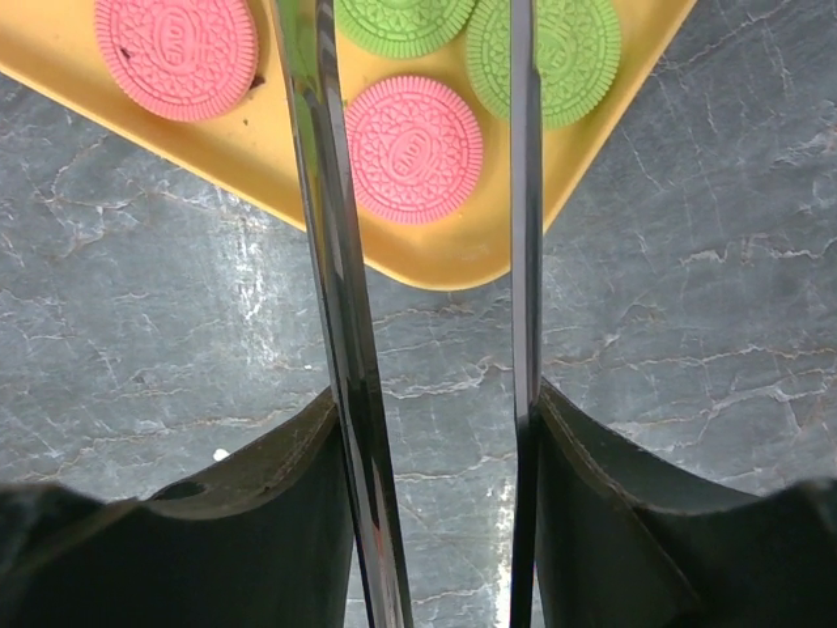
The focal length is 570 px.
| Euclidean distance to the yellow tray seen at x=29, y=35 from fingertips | 15.4 cm |
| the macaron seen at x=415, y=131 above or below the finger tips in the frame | above |
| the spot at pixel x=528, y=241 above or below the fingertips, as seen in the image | above |
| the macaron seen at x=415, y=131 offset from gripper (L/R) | left by 0.7 cm |
